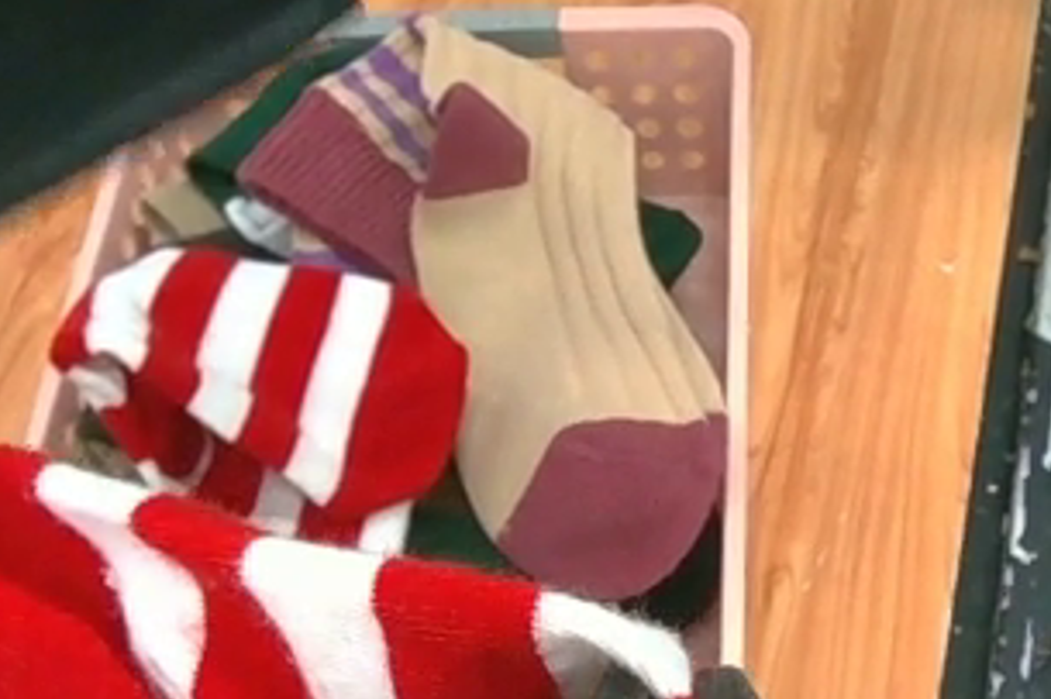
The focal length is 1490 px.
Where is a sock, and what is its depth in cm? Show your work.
Position in the image: (270, 356)
Endpoints: (60, 328), (459, 421)
Size in the image = sqrt((459 - 60)^2 + (421 - 328)^2) = 410 px
Actual size: about 10.6 cm
Depth = focal length * actual size / size in the image = 1490 * 10.6 / 410 = 38.5 cm
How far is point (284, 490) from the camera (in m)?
0.390
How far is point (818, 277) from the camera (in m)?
0.548
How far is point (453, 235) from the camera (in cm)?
45.4
